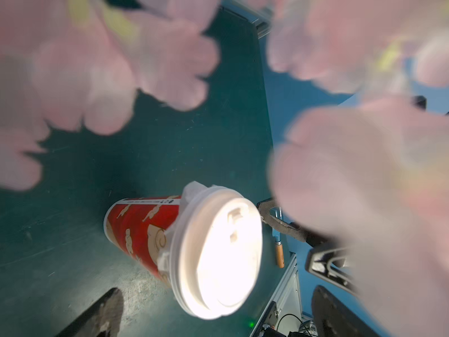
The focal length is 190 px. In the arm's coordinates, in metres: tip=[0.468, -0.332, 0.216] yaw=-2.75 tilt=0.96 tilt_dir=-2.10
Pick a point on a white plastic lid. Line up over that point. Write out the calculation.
White plastic lid: at (216, 235)
Spot straight below the gripper: (180, 267)
Error right in the picture ≈ 0.022 m
Error up in the picture ≈ 0.016 m
Picture right, in the arm's axes = (cos(yaw), sin(yaw)) = (cos(-2.75), sin(-2.75)) = (-0.924, -0.382)
Picture up, in the arm's axes = (-sin(yaw), cos(yaw)) = (0.382, -0.924)
Move = error right · picture right + error up · picture up = 0.022 · (-0.924, -0.382) + 0.016 · (0.382, -0.924) = (-0.014, -0.023) m
New position = tip + move = (0.468, -0.332) + (-0.014, -0.023) = (0.454, -0.355) m
Length of the move = √((-0.014)² + (-0.023)²) = 0.027 m
Lined up already (within 0.02 m)? 0.027 ≥ 0.02, so no
